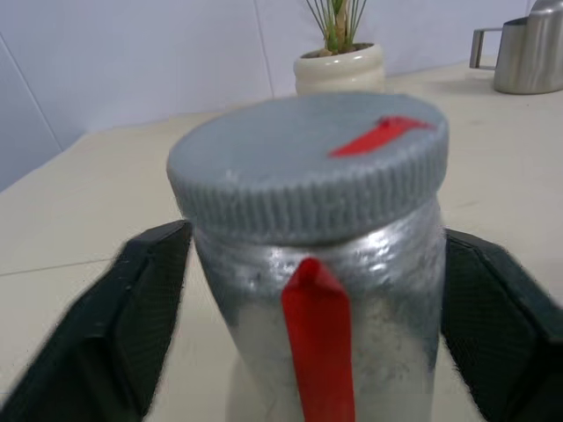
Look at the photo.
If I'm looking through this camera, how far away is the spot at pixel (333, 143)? 2.5 in
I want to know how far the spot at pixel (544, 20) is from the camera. 14.9 in
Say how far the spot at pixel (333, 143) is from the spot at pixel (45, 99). 30.9 in
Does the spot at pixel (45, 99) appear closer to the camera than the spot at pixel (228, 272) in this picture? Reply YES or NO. NO
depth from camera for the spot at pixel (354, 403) 2.7 in
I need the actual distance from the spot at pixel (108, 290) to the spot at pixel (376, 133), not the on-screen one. 2.2 in
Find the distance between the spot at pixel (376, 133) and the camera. 2.5 in
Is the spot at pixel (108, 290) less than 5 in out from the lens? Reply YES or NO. YES
